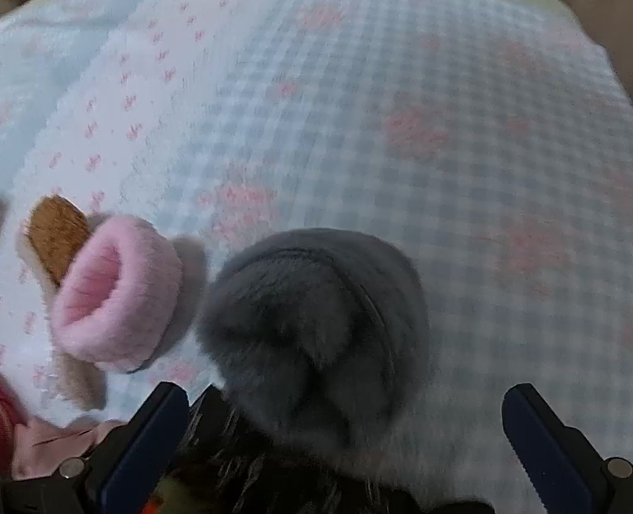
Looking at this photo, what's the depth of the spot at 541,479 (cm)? 7.1 cm
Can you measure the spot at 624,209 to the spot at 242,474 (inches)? 11.0 in
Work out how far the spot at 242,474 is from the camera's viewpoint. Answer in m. 0.126 m
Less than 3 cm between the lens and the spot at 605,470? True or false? False
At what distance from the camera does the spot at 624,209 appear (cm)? 19.1 cm
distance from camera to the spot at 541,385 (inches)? 6.2 in
